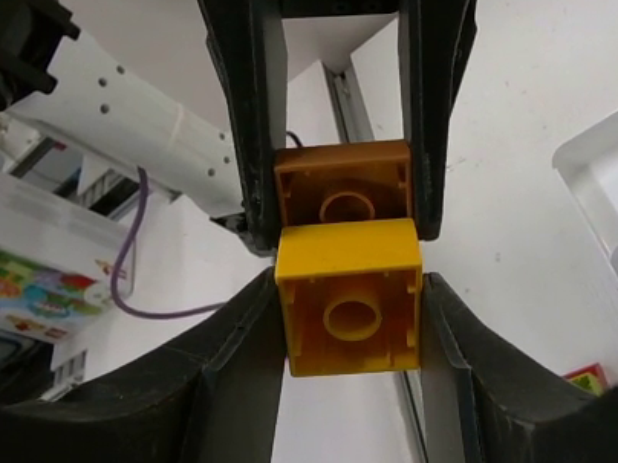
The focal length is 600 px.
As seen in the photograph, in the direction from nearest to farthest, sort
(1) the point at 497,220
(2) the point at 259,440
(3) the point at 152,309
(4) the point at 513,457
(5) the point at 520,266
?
1. (4) the point at 513,457
2. (2) the point at 259,440
3. (5) the point at 520,266
4. (1) the point at 497,220
5. (3) the point at 152,309

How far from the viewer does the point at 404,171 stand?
0.138 metres

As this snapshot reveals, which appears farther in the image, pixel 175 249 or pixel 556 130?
pixel 175 249

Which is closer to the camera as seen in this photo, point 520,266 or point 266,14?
point 266,14

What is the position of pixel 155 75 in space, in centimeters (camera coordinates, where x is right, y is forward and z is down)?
(-20.0, 80.7, -20.6)

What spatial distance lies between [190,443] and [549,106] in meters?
0.541

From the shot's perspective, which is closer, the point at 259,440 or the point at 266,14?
the point at 259,440

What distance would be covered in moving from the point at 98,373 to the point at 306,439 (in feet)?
1.384

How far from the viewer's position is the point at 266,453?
0.120 metres

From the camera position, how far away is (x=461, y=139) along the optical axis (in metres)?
0.598

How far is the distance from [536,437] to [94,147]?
0.485 metres

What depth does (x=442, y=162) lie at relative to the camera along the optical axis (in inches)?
5.31

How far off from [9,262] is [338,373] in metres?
0.774

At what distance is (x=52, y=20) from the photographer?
42.1cm

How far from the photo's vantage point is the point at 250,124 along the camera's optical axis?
135 millimetres

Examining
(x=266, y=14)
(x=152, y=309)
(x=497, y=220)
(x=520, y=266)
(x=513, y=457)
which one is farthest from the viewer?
(x=152, y=309)

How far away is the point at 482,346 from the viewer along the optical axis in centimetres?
9.3

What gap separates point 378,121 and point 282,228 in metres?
0.578

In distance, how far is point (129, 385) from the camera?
0.081 metres

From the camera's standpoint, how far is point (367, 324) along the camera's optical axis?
0.445 feet

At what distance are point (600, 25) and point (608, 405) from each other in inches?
23.54

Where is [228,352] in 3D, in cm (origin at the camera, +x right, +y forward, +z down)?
(-1.2, 9.4, 1.8)

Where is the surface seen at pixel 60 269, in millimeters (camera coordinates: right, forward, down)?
(-328, 842, 50)
